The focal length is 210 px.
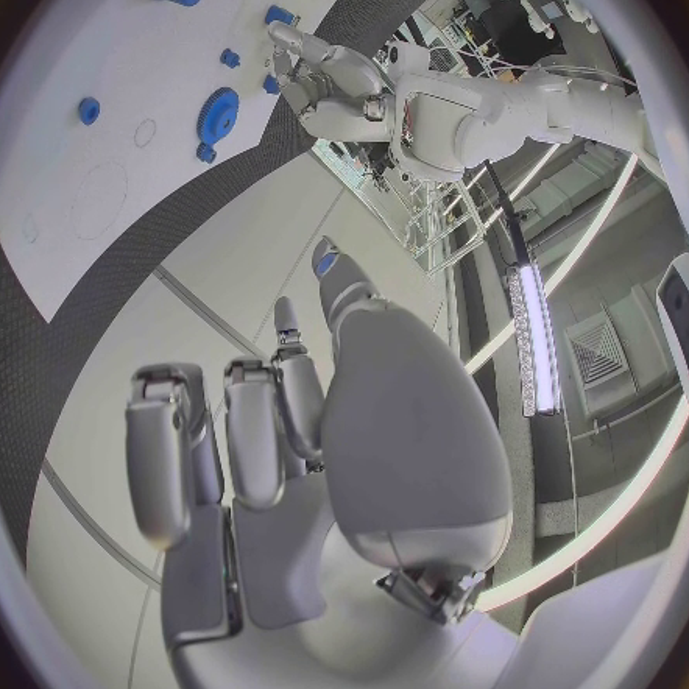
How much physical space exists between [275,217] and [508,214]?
3.503 ft

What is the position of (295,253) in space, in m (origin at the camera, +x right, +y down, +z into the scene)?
(-0.267, -0.399, 1.093)

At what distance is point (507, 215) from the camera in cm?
55.2

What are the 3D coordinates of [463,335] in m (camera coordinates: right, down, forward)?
(1.442, -0.083, 2.322)

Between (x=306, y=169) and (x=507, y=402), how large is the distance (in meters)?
2.340

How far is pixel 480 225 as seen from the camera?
117.2cm

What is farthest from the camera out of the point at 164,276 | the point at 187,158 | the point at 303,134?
the point at 164,276

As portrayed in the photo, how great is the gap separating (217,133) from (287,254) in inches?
37.16

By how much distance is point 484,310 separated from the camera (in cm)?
228.7

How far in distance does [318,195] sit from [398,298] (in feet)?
2.449

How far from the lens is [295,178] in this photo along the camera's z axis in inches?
41.12

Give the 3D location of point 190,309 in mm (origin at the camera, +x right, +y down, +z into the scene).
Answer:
(-715, -132, 824)

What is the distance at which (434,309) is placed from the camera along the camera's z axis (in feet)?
5.174

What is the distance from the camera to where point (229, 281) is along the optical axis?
932 mm

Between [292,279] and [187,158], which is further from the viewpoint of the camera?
[292,279]

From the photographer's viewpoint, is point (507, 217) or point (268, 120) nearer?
point (268, 120)

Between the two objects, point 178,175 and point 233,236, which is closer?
point 178,175

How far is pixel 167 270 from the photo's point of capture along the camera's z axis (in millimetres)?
772

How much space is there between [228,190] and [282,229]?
772mm

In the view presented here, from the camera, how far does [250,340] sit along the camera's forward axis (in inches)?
39.64

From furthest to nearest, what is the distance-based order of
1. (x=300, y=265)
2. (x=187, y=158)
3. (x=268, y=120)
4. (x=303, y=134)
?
(x=300, y=265) → (x=303, y=134) → (x=268, y=120) → (x=187, y=158)

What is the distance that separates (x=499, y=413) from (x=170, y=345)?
102.94 inches

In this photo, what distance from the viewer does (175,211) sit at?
0.701 feet
